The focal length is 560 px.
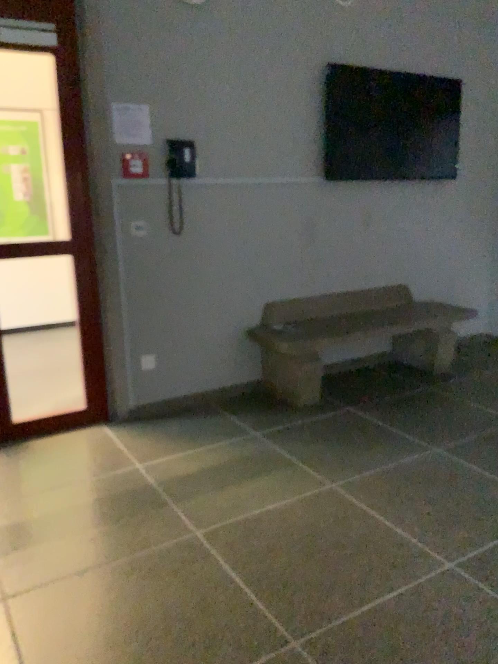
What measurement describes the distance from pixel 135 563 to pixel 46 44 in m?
2.53

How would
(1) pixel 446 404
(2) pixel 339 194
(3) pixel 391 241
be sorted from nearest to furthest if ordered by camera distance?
(1) pixel 446 404
(2) pixel 339 194
(3) pixel 391 241

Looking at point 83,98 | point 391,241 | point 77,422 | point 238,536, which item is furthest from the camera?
point 391,241

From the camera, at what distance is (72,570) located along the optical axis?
6.64 feet

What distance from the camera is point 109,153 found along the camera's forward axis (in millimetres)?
3117

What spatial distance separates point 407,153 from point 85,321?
2.60 m

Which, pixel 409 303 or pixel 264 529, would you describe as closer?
pixel 264 529

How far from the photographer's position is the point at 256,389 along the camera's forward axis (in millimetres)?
3846

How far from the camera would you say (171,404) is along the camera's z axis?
355 cm

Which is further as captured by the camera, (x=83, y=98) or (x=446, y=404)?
(x=446, y=404)

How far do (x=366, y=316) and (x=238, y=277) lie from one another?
0.96m

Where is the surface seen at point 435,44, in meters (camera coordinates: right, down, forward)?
(1.40, -2.08, 4.16)

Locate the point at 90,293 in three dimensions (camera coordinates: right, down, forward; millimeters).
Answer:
(-913, -183, 3248)

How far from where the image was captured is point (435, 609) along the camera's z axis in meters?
1.81

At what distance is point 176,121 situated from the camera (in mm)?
3271

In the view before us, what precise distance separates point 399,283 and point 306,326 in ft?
3.78

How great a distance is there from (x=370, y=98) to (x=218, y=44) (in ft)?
3.85

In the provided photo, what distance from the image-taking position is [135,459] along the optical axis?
9.50ft

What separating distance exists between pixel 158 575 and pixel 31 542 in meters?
0.57

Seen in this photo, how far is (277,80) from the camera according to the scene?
3.55 m

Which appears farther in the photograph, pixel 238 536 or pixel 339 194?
pixel 339 194

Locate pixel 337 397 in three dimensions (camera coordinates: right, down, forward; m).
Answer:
(0.59, 0.48, 3.71)

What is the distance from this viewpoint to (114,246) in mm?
3230
